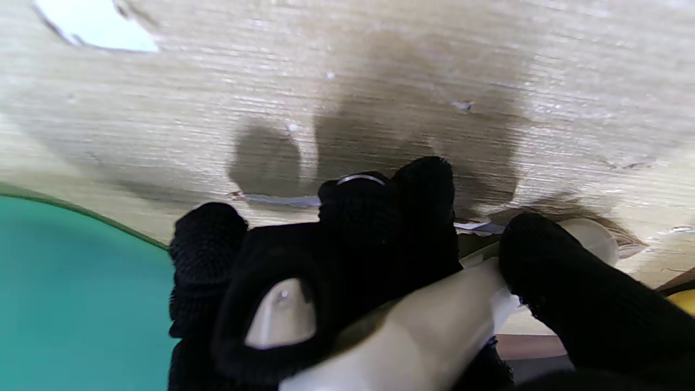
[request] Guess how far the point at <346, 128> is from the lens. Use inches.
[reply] Approx. 3.1in.
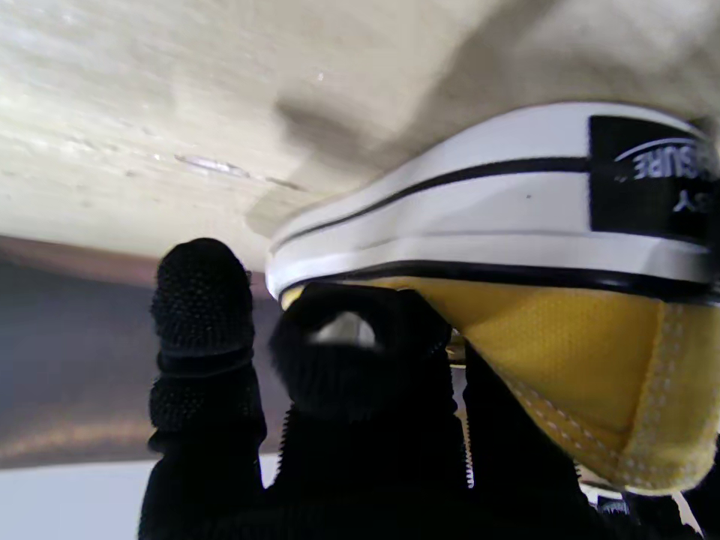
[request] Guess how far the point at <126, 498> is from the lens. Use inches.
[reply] Approx. 18.3in.
